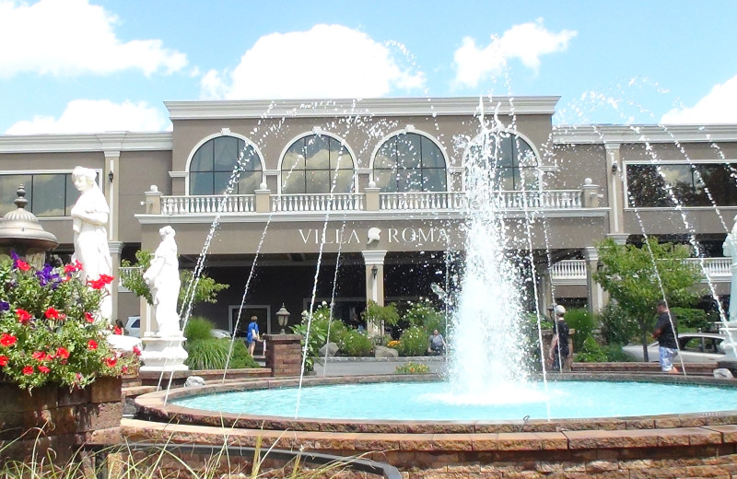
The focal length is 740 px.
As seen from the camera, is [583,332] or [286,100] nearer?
[583,332]

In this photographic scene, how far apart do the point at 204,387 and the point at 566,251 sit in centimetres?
2058

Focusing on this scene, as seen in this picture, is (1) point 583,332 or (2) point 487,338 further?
(1) point 583,332

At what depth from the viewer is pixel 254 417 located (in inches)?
229

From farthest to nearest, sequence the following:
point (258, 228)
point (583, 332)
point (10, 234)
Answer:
1. point (258, 228)
2. point (583, 332)
3. point (10, 234)

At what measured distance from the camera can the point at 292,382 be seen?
36.1ft

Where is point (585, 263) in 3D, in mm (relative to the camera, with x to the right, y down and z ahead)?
(8878, 999, 30125)

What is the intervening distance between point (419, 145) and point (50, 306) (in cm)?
2740

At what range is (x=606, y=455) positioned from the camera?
506 centimetres

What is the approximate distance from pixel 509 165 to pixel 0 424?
28623mm

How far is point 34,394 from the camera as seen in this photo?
16.1 ft

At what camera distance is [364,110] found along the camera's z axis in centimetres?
3123

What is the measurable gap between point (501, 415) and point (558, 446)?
2548 millimetres

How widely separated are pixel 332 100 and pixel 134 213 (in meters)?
10.1

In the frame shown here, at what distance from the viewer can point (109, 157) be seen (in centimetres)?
3275

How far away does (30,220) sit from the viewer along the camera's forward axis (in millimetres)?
10453

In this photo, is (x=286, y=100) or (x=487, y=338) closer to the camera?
(x=487, y=338)

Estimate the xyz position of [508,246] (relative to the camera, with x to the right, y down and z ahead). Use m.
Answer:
(5.06, 0.25, 26.70)

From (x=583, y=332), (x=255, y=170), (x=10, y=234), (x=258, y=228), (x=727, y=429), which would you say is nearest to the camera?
(x=727, y=429)

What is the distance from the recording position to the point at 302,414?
26.2 feet

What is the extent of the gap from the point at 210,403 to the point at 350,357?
15.0 m

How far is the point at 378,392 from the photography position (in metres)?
10.4

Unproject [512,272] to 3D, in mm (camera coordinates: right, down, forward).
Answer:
(5196, 1179, 26531)
